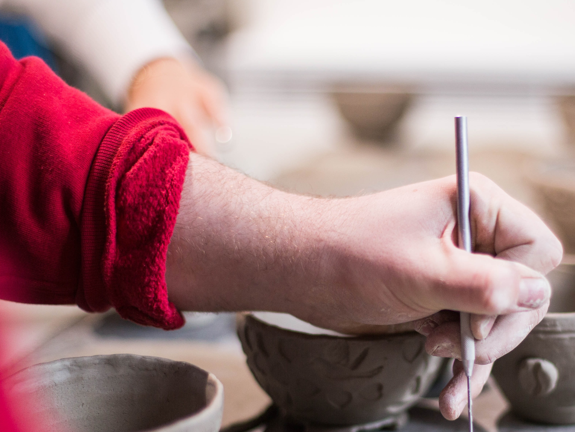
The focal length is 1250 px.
| length of the red knit cuff seen at 133,219 | 9.5 cm |
